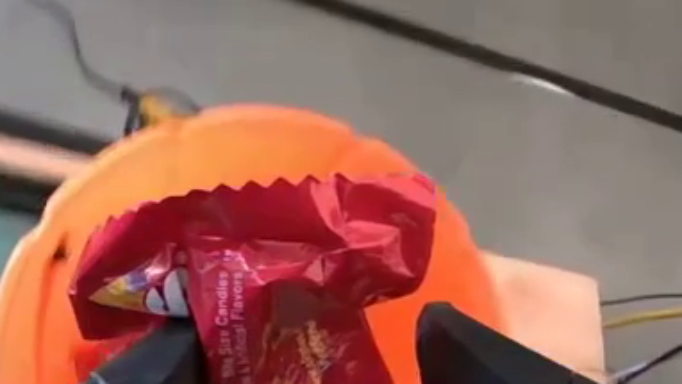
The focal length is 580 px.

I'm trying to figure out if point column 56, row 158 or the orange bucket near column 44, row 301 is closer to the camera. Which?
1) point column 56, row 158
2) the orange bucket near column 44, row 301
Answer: 2
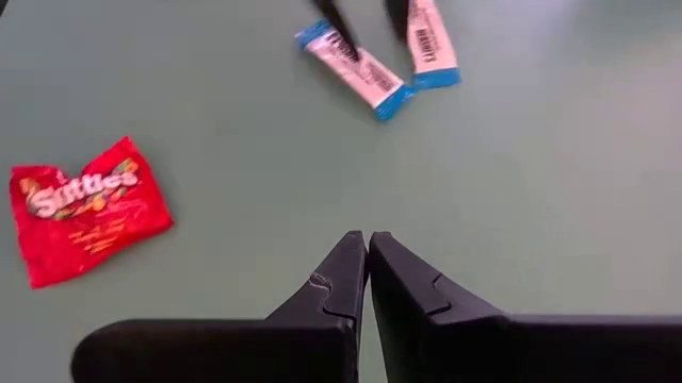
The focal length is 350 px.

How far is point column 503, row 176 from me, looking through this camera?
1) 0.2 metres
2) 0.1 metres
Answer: 1
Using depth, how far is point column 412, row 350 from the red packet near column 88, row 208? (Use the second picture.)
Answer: 0.2 metres.
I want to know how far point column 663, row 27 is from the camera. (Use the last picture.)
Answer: 0.3 metres.
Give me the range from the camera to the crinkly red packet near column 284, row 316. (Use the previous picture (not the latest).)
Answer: 0.1 metres.
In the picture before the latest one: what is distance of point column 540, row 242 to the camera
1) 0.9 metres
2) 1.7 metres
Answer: 2
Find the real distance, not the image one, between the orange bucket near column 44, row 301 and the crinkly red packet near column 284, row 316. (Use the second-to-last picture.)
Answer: 0.1 metres.
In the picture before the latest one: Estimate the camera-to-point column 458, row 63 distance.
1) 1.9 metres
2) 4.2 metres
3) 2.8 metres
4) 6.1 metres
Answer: 1
